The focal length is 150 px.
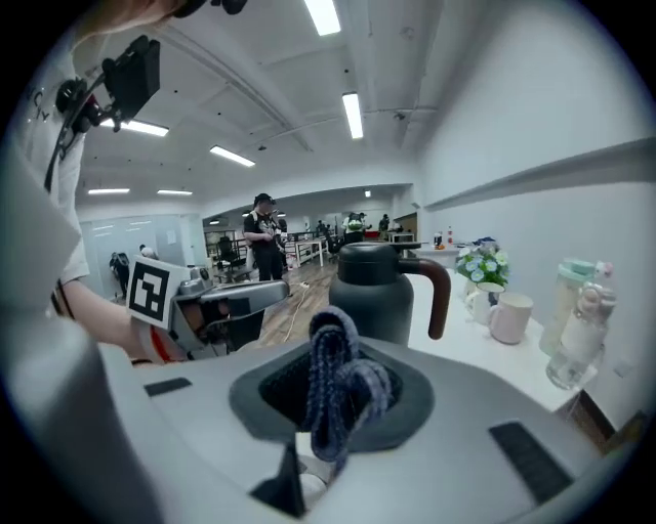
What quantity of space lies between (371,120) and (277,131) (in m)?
2.263

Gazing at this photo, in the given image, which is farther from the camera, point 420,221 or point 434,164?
point 420,221

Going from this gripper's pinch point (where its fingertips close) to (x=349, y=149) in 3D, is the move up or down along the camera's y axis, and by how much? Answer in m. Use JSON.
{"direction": "up", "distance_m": 3.161}

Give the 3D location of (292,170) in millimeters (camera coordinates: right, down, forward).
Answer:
(-1193, -2750, 4228)

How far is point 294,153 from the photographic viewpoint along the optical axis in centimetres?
403.4

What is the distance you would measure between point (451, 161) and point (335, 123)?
2.640m

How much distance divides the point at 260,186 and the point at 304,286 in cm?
375.7

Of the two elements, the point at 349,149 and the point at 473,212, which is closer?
the point at 473,212

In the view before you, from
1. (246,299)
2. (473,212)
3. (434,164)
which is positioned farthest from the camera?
(434,164)

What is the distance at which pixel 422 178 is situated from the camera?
322.1 centimetres

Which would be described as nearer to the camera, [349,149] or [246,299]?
[246,299]

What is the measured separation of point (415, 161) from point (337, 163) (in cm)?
215.1

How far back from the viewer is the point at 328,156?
3.937 metres

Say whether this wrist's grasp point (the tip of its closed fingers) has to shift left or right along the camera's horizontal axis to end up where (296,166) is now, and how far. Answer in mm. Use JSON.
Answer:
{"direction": "left", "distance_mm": 1054}

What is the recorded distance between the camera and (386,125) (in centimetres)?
267.8

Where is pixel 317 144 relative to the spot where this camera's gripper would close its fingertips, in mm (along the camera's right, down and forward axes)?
(-410, -3335, 3650)

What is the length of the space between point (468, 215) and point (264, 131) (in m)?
4.609

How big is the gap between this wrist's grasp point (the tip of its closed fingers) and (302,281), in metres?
3.116

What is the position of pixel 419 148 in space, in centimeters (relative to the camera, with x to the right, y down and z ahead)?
(213.6, -273.5, 298.3)

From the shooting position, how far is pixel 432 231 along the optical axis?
10.766 feet

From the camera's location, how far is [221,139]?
282.4cm

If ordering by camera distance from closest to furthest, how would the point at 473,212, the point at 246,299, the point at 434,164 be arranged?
the point at 246,299 < the point at 473,212 < the point at 434,164

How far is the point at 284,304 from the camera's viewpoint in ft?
7.139

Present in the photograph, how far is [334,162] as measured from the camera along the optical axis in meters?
3.965

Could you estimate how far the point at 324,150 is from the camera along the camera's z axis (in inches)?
153.77

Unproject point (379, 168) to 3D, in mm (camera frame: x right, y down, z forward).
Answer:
(1296, -2519, 3742)

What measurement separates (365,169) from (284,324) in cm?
418.6
